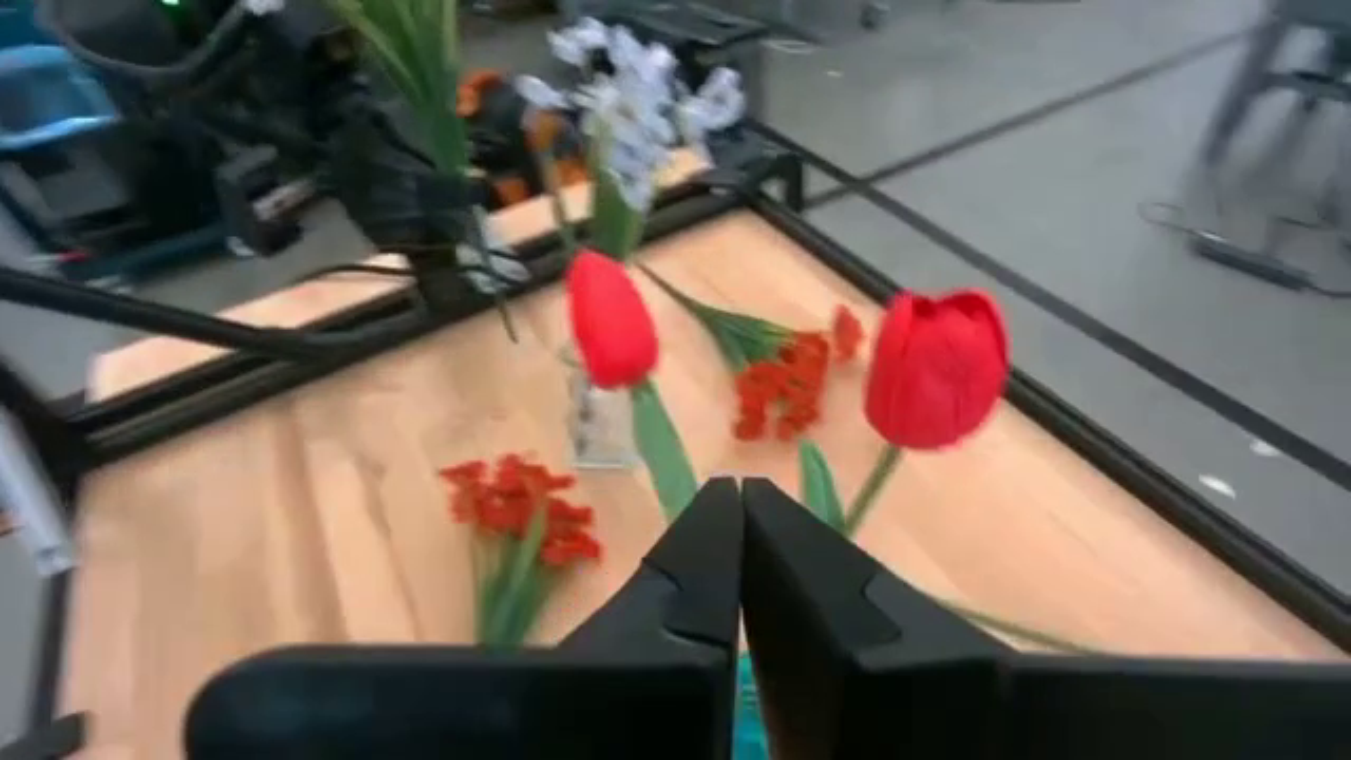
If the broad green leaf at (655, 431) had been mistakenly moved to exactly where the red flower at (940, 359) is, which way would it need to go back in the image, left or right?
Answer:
Left.
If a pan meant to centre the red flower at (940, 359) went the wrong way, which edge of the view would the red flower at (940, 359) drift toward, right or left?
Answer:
Right.
